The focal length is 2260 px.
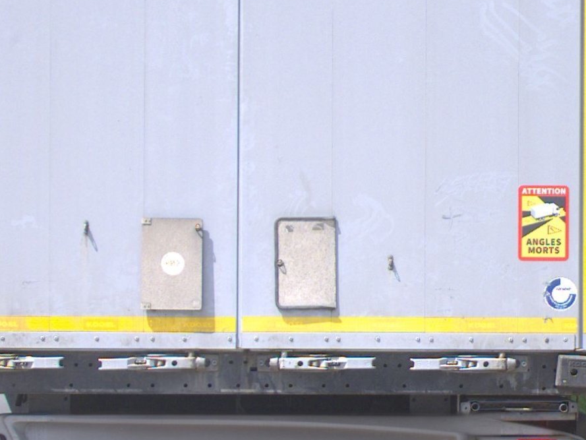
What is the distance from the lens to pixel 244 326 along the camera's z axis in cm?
746

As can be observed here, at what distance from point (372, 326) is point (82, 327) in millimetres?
955

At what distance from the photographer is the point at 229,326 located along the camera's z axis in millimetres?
7462

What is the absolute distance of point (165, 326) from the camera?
24.4ft

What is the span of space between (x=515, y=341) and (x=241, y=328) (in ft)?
2.98

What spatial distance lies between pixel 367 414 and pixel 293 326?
12.3 feet

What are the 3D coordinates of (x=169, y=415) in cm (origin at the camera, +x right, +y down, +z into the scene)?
(-60, 94, 1098)

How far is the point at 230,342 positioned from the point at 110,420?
1.82 m

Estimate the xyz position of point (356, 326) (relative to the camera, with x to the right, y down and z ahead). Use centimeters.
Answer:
(21, 35, 746)

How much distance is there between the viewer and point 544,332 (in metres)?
7.46

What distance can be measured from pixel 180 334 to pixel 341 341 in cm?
53

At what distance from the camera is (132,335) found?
7500 millimetres

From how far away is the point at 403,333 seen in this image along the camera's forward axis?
745 cm

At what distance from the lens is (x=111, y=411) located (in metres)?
9.15

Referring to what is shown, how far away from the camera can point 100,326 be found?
746 centimetres

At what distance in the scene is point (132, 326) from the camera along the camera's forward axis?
746 cm

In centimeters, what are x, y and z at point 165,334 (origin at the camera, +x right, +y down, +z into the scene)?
(-42, 37, 746)

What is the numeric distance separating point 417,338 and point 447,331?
104 millimetres
